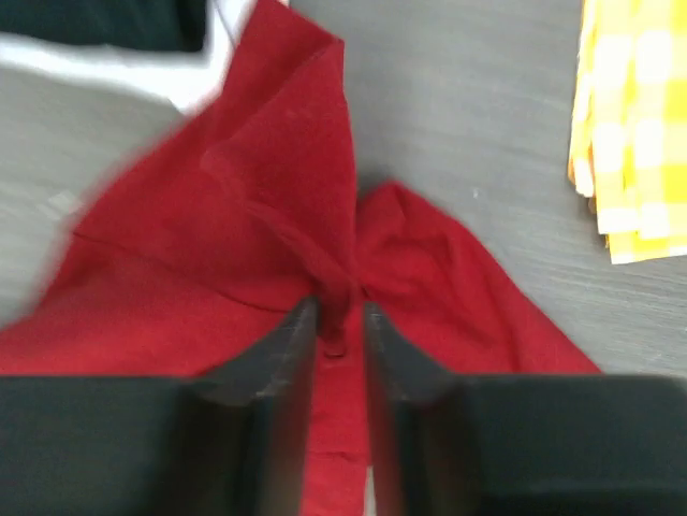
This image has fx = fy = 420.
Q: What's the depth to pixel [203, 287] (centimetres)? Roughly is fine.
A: Approx. 23 cm
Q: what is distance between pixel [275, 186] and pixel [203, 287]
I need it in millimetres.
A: Approx. 80 mm
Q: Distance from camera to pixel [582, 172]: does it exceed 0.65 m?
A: No
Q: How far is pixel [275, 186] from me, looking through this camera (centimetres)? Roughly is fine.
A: Approx. 19 cm
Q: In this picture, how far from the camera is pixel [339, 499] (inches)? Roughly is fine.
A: Approx. 11 in
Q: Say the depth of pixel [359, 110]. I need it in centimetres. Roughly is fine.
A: Approx. 25 cm
